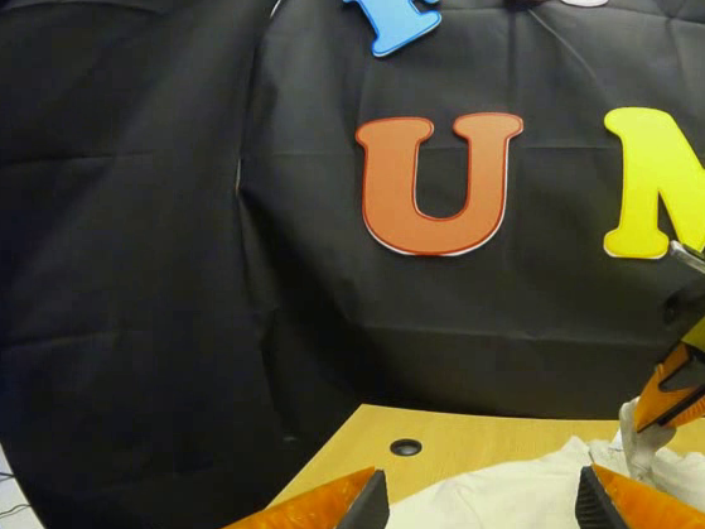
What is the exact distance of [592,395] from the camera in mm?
582

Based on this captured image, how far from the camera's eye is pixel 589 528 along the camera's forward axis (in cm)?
9.1

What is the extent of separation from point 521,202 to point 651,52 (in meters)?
0.433

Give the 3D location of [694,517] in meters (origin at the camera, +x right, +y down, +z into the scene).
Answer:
(0.089, 0.082, 0.061)

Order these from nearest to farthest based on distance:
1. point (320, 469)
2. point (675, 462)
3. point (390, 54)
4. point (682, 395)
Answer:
point (682, 395)
point (675, 462)
point (320, 469)
point (390, 54)

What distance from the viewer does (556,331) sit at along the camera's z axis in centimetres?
60.5

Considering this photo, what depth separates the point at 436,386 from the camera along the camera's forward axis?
72.6 cm

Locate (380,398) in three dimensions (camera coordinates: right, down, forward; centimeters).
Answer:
(4.7, 31.6, 81.0)

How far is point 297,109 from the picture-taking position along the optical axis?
32.29 inches

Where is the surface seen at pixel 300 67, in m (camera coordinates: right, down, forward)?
(-0.157, -0.502, 0.826)

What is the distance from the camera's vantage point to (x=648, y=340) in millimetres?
525

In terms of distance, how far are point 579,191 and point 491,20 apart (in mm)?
458

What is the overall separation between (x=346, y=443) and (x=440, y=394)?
0.706 feet

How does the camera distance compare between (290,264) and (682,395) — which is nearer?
(682,395)

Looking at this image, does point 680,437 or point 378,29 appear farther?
point 378,29

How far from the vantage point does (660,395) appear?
0.279m

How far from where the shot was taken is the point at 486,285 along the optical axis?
2.185 feet

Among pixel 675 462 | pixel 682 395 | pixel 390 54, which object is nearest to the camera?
pixel 682 395

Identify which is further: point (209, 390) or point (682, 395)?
point (209, 390)

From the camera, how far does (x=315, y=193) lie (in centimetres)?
80.0

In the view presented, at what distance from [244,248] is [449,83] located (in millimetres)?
569

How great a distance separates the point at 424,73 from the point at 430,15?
0.172 metres

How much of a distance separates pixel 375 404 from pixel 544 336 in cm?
40.5
